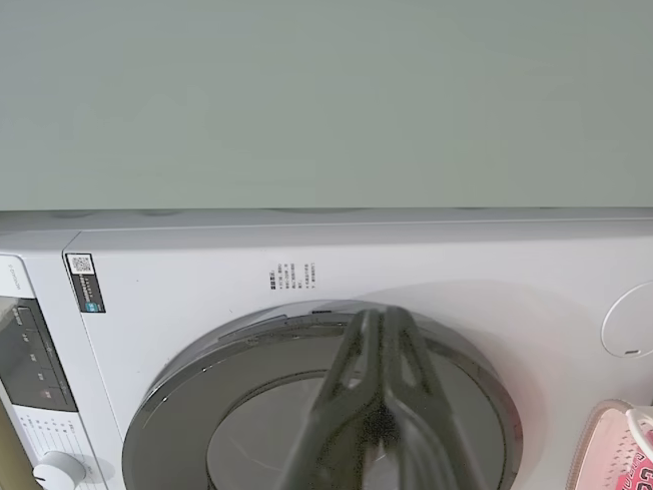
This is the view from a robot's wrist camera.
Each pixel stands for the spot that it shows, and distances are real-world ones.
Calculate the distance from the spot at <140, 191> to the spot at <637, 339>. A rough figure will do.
60 cm

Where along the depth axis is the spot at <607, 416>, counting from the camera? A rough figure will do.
56 cm

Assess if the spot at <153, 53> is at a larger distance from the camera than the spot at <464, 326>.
Nope

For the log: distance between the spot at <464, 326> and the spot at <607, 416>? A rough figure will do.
22 cm

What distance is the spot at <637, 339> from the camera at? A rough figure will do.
58 cm

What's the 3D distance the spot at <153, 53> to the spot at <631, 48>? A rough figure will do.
44 cm

